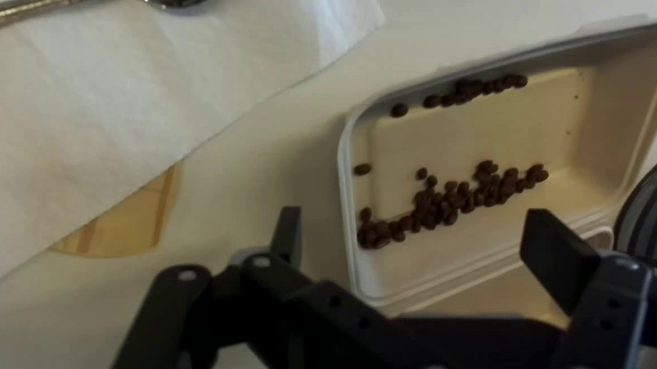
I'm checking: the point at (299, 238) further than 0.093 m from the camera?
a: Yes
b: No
a: Yes

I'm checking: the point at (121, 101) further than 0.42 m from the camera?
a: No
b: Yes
a: No

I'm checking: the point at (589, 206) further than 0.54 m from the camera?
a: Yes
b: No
b: No

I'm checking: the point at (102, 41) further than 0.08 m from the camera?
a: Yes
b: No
a: Yes

